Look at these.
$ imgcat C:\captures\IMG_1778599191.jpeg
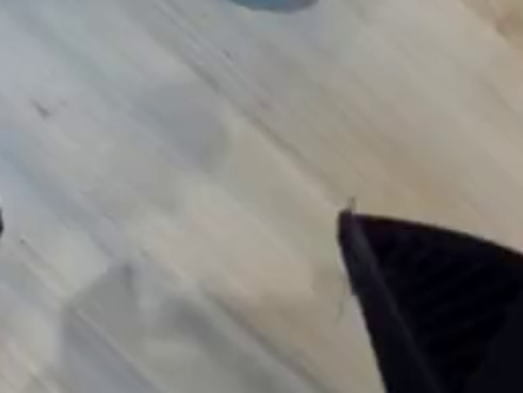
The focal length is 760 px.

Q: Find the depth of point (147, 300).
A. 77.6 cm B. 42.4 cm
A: B. 42.4 cm
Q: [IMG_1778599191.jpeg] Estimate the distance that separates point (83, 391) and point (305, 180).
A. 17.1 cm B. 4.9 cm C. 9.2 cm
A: A. 17.1 cm
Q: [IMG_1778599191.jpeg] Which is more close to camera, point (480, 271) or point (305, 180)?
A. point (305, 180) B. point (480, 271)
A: B. point (480, 271)
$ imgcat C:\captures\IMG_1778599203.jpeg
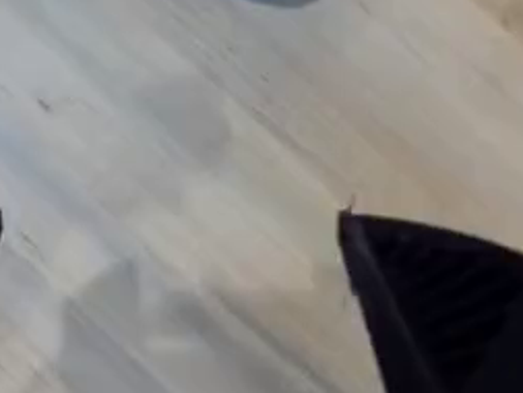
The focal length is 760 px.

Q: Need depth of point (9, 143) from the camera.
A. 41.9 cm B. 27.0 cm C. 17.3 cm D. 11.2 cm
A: A. 41.9 cm
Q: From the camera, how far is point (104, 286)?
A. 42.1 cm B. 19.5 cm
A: A. 42.1 cm
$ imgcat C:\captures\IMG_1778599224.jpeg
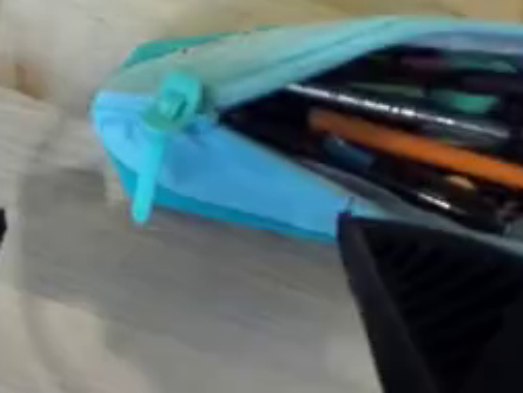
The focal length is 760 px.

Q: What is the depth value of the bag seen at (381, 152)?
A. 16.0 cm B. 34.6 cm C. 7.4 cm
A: B. 34.6 cm
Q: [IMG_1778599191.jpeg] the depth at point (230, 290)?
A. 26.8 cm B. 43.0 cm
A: B. 43.0 cm
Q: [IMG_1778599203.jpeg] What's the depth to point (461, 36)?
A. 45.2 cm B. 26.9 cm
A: A. 45.2 cm
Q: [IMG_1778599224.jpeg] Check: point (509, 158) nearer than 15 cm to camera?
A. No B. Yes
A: A. No
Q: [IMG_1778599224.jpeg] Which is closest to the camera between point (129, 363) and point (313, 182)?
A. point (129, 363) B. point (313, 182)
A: B. point (313, 182)
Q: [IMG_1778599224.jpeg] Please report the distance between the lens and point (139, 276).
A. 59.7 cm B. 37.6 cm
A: B. 37.6 cm
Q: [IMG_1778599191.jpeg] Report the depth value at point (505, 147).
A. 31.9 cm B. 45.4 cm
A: B. 45.4 cm
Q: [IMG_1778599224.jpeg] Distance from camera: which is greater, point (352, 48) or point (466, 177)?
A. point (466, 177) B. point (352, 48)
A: A. point (466, 177)
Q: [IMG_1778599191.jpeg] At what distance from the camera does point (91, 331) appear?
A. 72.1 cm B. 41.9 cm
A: B. 41.9 cm
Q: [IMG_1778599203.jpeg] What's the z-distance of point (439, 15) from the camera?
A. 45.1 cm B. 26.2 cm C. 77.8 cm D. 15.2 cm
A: A. 45.1 cm
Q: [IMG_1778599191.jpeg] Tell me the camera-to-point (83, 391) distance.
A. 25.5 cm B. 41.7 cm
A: B. 41.7 cm
